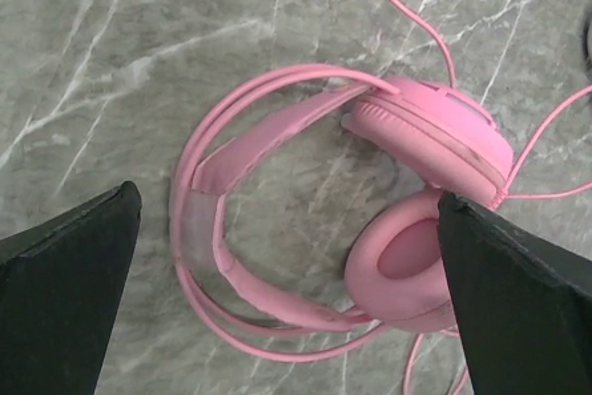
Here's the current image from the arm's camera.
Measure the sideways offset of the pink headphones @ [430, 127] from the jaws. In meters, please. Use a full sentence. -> Centering the tool tip on the pink headphones @ [430, 127] calls for a sideways translation of 0.073 m to the right.
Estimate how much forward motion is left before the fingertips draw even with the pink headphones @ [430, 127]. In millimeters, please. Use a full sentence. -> The along-axis distance from the fingertips to the pink headphones @ [430, 127] works out to 111 mm.
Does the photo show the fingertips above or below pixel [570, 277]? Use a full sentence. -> In the photo, the fingertips are above pixel [570, 277].
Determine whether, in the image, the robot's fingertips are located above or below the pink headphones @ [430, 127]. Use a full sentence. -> In the image, the robot's fingertips are below the pink headphones @ [430, 127].
